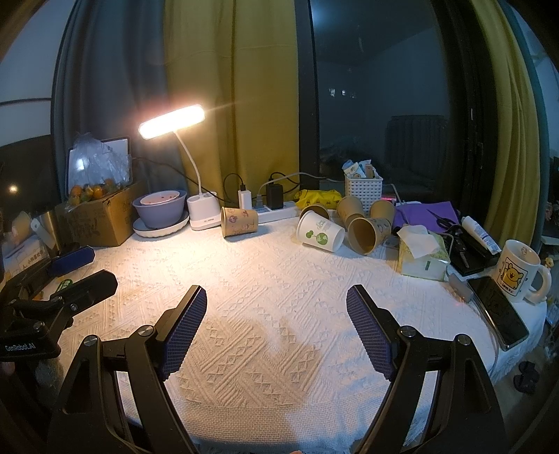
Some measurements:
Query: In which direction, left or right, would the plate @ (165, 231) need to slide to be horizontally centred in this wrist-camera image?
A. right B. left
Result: A.
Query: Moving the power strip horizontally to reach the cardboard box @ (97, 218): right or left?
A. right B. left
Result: B.
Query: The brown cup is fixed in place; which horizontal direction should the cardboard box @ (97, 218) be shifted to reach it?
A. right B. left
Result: A.
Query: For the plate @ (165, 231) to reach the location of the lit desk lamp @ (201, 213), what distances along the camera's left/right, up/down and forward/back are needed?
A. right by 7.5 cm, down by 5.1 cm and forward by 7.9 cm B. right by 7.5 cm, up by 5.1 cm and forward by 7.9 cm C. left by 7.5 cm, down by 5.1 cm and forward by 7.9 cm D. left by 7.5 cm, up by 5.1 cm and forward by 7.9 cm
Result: B.
